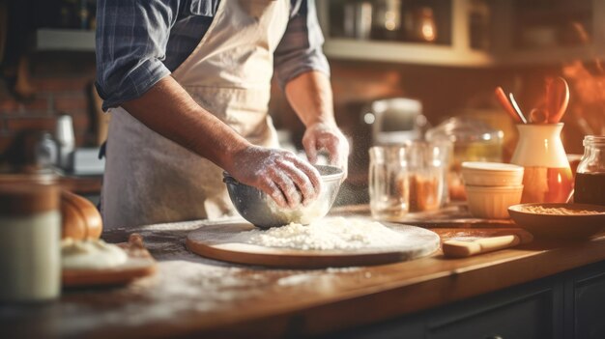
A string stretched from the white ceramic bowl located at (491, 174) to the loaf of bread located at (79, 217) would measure 0.84 m.
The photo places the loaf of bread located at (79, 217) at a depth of 1.66 m.
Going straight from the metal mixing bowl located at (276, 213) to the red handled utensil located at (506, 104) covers 0.59 m.
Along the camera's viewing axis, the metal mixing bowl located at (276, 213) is 1.85 m out.
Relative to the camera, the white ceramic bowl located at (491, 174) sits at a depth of 2.08 m.
